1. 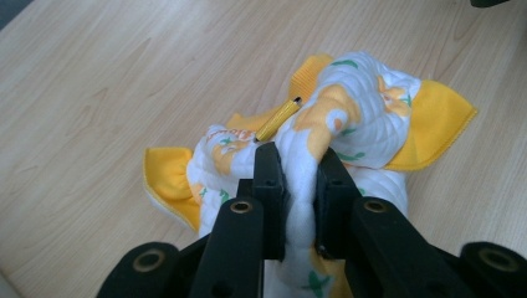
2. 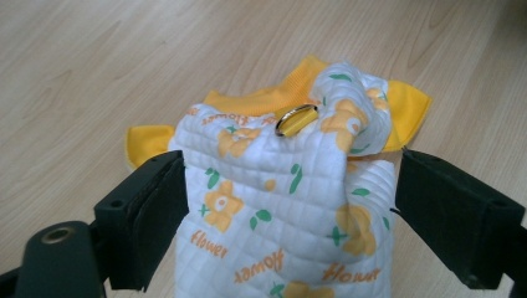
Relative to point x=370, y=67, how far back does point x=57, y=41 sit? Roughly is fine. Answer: 5 cm
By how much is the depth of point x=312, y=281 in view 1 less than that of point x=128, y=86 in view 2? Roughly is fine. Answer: 17 cm
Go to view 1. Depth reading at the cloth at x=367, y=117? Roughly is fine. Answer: 11 cm
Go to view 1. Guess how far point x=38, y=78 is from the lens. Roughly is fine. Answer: 29 cm
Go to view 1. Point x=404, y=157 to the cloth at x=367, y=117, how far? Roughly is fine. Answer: 4 cm
